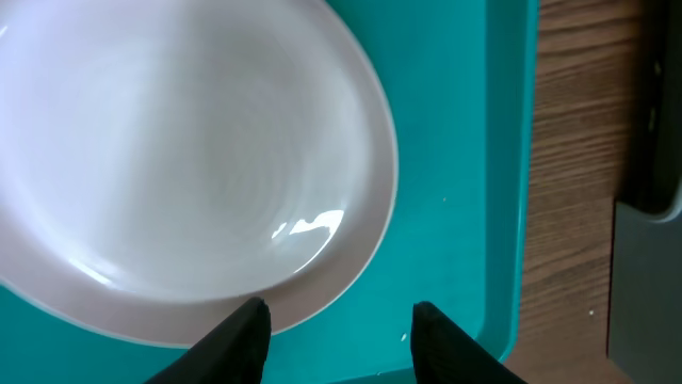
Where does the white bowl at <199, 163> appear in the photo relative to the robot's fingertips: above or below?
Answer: above
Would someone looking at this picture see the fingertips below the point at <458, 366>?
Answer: no
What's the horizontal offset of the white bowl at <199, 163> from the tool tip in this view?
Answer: 0.063 meters to the left
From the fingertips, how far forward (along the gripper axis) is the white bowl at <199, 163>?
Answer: about 0.075 meters
